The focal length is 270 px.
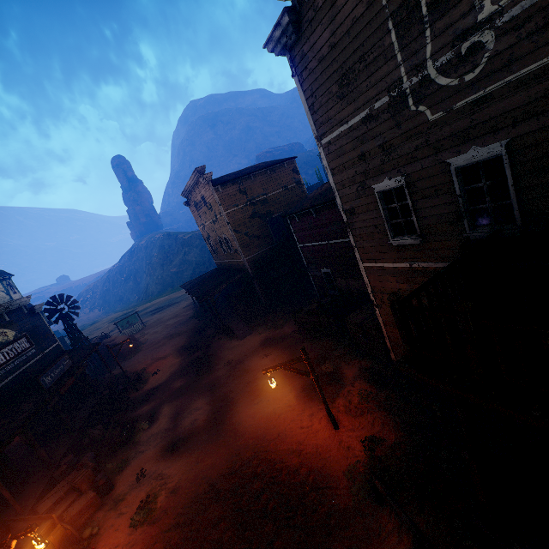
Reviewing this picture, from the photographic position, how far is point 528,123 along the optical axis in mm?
4324

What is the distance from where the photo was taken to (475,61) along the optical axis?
14.8 feet

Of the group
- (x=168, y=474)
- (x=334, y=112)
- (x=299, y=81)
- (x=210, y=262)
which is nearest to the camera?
(x=334, y=112)

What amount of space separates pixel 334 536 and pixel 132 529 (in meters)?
7.02

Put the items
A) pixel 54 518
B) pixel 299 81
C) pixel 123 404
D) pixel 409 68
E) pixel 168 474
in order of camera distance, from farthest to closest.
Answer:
pixel 123 404 → pixel 168 474 → pixel 54 518 → pixel 299 81 → pixel 409 68

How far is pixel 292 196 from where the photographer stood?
24.1 m

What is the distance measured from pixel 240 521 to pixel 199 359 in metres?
12.8

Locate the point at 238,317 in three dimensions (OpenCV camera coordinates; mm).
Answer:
(-2892, 3519, 22297)

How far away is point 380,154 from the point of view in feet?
22.1

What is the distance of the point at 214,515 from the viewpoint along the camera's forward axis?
8.52 m

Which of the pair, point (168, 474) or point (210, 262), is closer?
point (168, 474)

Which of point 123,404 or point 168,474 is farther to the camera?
point 123,404

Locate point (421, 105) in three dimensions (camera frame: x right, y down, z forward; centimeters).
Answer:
(294, -337, 548)

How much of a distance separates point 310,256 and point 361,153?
34.0 feet

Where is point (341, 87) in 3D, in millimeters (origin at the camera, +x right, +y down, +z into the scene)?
(1666, -4617, 6793)

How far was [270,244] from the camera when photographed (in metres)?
23.4

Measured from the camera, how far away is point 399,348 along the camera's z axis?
31.1 feet

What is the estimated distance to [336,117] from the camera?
7324 millimetres

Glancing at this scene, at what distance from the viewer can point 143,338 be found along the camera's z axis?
3225cm

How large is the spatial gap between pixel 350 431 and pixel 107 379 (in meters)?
19.2

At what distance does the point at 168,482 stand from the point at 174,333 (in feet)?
65.0

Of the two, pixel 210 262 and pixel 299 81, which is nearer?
pixel 299 81

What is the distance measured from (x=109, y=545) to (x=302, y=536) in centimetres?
675
